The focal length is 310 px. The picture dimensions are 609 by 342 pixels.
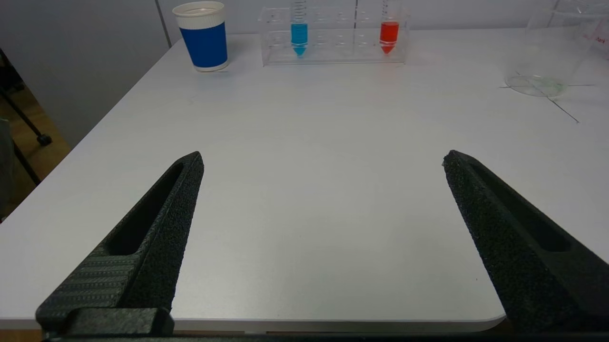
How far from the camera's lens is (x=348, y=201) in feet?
0.945

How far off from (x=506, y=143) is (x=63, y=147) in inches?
80.90

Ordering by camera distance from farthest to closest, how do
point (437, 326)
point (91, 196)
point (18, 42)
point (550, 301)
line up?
point (18, 42) > point (91, 196) > point (437, 326) > point (550, 301)

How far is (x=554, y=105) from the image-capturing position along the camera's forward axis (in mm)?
399

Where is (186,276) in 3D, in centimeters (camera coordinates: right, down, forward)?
(-8.9, 8.4, 23.7)

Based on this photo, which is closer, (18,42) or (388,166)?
(388,166)

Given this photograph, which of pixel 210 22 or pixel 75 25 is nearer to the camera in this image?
pixel 210 22

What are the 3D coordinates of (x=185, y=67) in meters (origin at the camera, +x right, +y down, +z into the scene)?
(-0.204, -0.178, 0.537)

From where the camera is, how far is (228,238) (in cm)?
26.2

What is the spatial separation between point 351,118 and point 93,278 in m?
0.356

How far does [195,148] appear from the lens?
1.172ft

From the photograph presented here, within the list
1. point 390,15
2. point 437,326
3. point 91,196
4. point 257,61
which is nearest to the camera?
point 437,326

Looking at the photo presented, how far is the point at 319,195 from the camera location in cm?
29.5

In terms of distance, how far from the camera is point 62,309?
60 mm

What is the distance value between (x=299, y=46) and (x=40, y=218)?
426 mm

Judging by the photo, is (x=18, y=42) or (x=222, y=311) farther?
(x=18, y=42)

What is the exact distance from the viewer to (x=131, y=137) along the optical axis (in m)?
0.381

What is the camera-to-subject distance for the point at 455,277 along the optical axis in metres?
0.226

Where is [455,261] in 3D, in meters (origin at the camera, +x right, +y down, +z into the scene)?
(0.119, 0.072, 0.237)

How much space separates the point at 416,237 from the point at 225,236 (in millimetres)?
161

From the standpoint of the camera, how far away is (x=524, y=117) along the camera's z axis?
1.254ft

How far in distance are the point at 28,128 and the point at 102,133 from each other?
2.038 m

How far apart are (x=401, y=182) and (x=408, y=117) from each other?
0.124 metres
